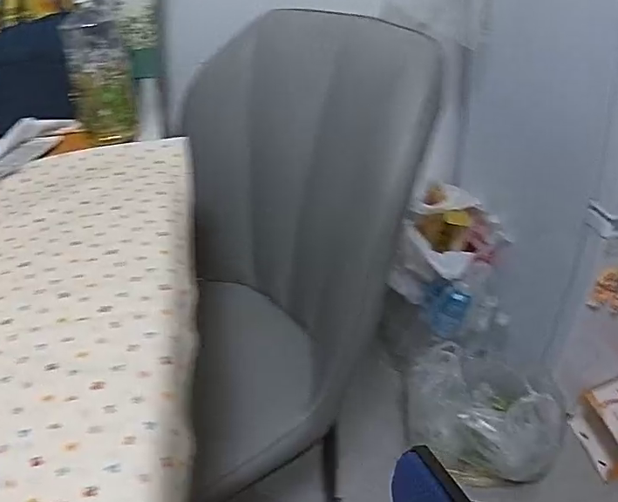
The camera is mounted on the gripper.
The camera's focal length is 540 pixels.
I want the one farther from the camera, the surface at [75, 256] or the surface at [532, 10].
surface at [532, 10]
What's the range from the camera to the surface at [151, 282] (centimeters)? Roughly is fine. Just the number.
45
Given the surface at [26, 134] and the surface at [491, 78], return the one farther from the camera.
surface at [491, 78]
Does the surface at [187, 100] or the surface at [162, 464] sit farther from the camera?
surface at [187, 100]
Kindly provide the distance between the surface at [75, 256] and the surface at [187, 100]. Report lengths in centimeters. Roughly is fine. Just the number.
45
